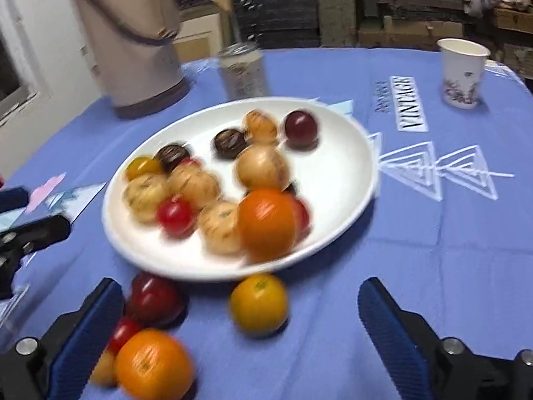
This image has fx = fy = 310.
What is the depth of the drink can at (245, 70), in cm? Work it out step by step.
Real span ≈ 5.8 cm
Opposite edges: (221, 75), (263, 67)
Span in pixels = sqrt((263 - 221)^2 + (75 - 67)^2) = 43 px
Distance from the camera = focal length * real span / span in pixels = 310 * 5.8 / 43 = 41.8 cm
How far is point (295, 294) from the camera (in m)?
0.209
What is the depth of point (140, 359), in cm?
15.2
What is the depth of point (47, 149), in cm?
52.9
